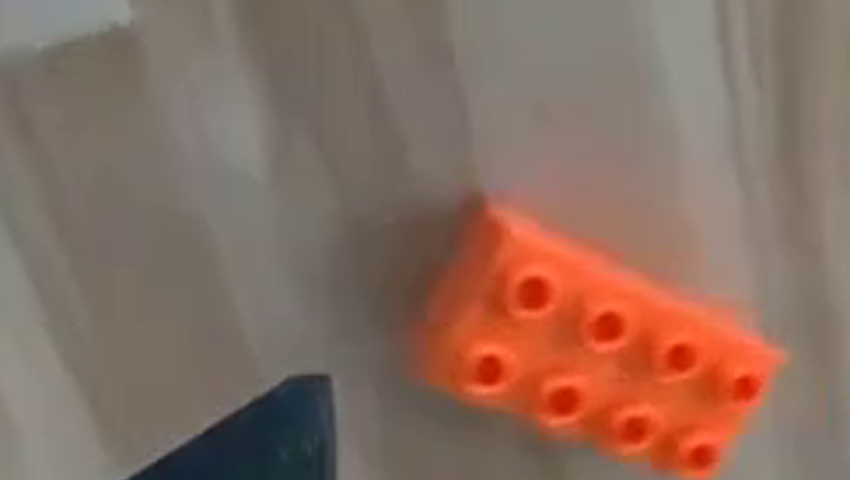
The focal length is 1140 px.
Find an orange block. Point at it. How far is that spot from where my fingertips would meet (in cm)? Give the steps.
Where the fingertips would meet: at (618, 423), depth: about 10.9 cm
Orange block: at (596, 352), depth: about 20.9 cm
Forward = object depth - fingertip depth = 20.9 - 10.9 = 10.0 cm
Right of the fingertips: about 0.6 cm
Down from the fingertips: about 0.4 cm
Straight-line distance = sqrt(forward^2 + right^2 + down^2) = sqrt(10.0^2 + 0.6^2 + 0.4^2) = 10.0 cm
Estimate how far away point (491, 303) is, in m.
0.200
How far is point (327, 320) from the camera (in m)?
0.219
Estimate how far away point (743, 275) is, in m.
0.239
